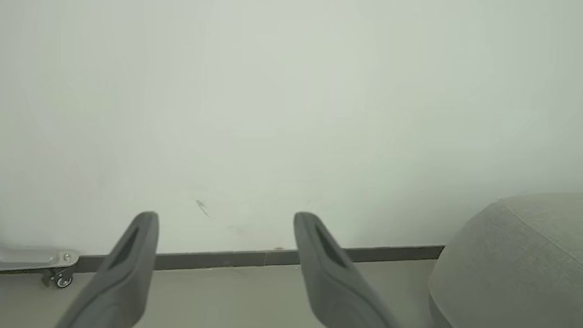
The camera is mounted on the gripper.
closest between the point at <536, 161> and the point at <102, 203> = the point at <102, 203>
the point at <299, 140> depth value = 782 millimetres
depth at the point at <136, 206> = 735 millimetres
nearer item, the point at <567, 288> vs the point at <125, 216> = the point at <567, 288>
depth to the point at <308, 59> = 715 millimetres
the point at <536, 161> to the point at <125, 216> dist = 1055 millimetres
